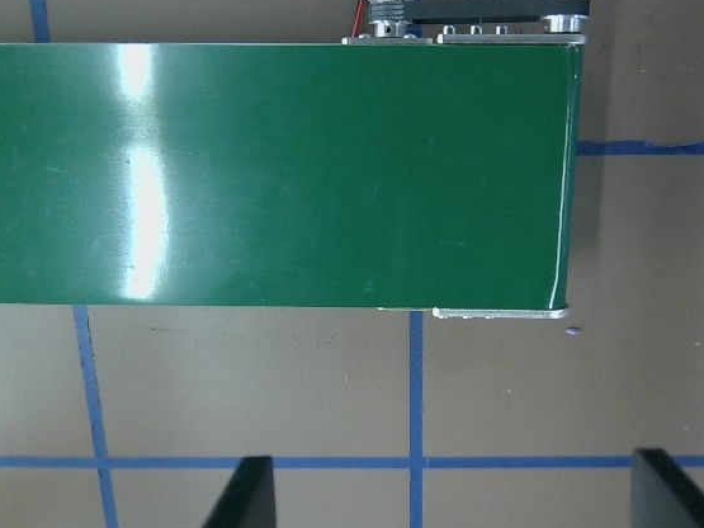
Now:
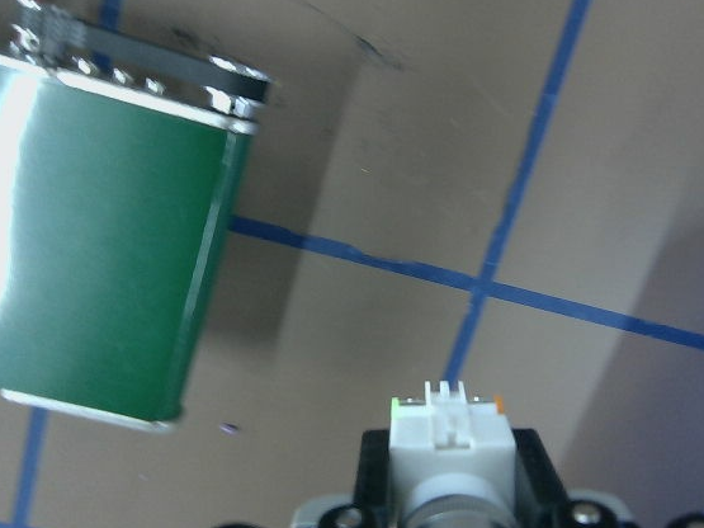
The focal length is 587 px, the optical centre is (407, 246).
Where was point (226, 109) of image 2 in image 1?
[561, 29]
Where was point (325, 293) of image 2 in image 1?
[630, 190]
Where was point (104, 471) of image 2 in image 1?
[473, 395]
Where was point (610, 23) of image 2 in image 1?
out of view
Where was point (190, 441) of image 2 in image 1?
[539, 351]
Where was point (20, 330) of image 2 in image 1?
[440, 253]
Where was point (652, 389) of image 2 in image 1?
out of view
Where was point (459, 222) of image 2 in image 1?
out of view
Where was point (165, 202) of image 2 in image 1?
[534, 116]
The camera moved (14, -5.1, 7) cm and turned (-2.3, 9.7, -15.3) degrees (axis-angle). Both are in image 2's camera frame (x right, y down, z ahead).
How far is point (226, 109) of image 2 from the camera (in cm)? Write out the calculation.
In image 1: (561, 29)
Lens distortion: small
With the camera's turn undone = (561, 29) rotated by (2.3, -9.7, 15.3) degrees = (514, 45)
Disparity in x = 514 - 226 = 288 px
Pixels from centre = 514 - 407 = 107 px
Depth = (focal length × move right - pixels from centre × move ahead) / disparity = (587 × 14 - 107 × 7) / 288 = (8218 - 749) / 288 = 7469 / 288 = 25.9 cm
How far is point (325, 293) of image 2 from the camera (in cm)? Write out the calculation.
In image 1: (630, 190)
Lens distortion: small
With the camera's turn undone = (630, 190) rotated by (2.3, -9.7, 15.3) degrees = (533, 215)
Disparity in x = 533 - 325 = 208 px
Pixels from centre = 533 - 407 = 126 px
Depth = (focal length × move right - pixels from centre × move ahead) / disparity = (587 × 14 - 126 × 7) / 208 = (8218 - 882) / 208 = 7336 / 208 = 35.3 cm
